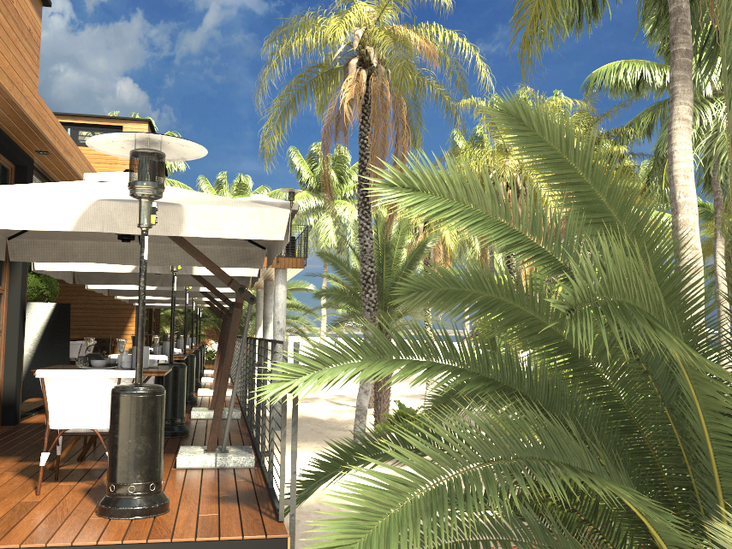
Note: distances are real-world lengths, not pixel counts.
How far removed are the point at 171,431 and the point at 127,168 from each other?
51.4 feet

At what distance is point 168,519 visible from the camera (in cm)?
421

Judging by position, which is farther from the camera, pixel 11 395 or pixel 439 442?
pixel 11 395

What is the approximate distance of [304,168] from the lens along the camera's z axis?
168 feet

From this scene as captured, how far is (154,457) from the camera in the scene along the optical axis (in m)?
4.33

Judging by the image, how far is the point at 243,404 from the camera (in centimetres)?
1015

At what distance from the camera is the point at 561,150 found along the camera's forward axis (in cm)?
464

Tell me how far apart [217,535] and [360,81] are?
16.2m

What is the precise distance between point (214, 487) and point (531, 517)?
228 centimetres

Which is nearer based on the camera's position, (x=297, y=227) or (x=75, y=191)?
(x=75, y=191)

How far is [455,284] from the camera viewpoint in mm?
5298

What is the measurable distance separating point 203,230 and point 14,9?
4368 mm

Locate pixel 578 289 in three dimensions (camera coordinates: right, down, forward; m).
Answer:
(0.65, 0.05, 2.31)

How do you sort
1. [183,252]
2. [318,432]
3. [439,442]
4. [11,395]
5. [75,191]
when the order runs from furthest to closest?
1. [318,432]
2. [11,395]
3. [183,252]
4. [75,191]
5. [439,442]

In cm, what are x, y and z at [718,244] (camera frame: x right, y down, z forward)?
(1219, -105, 2612)

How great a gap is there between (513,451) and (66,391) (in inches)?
119

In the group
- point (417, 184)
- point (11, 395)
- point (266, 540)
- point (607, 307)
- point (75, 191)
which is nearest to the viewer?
point (607, 307)

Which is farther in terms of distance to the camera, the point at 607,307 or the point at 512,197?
the point at 512,197

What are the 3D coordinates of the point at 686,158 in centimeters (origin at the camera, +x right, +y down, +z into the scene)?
(461, -167, 1089)

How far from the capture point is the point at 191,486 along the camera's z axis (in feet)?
16.8

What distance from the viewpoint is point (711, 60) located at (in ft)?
43.6

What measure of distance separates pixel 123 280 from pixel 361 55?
11.8 metres

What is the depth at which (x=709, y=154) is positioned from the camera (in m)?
25.9
